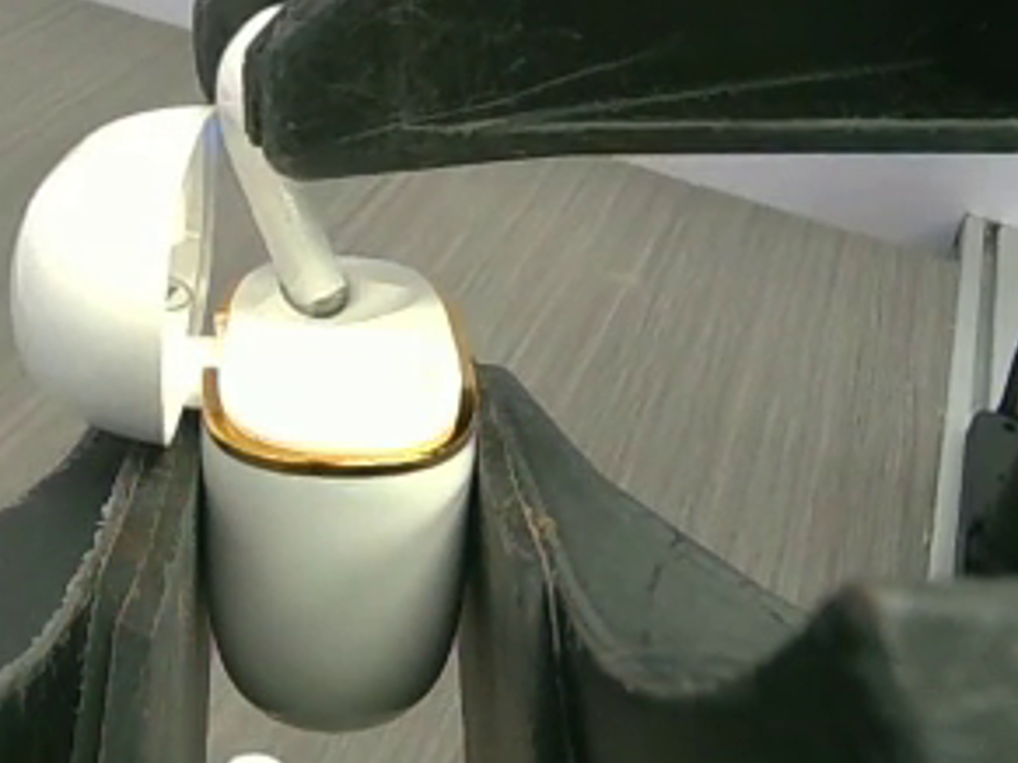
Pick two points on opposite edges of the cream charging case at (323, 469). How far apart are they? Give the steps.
Physical size ≈ 5.1 cm
Opposite edges: (99, 130), (446, 656)
Apparent size = √((446 - 99)² + (656 - 130)²) = 630 px
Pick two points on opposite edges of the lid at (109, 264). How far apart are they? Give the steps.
Physical size ≈ 2.4 cm
Opposite edges: (103, 429), (116, 122)
Apparent size = √((116 - 103)² + (429 - 122)²) = 307 px
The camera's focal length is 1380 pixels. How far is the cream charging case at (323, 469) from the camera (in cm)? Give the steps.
Depth = focal length · physical size / apparent size = 1380 · 5.1 / 630 = 11.2 cm
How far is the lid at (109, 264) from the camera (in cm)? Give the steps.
Depth = focal length · physical size / apparent size = 1380 · 2.4 / 307 = 10.8 cm
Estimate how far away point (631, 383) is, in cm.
60.1
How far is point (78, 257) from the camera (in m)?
0.10
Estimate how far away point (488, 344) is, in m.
0.61
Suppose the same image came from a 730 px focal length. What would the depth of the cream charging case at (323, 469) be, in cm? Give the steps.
Depth = focal length · physical size / apparent size = 730 · 5.1 / 630 = 5.9 cm
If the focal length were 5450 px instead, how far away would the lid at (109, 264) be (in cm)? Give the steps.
Depth = focal length · physical size / apparent size = 5450 · 2.4 / 307 = 42.6 cm
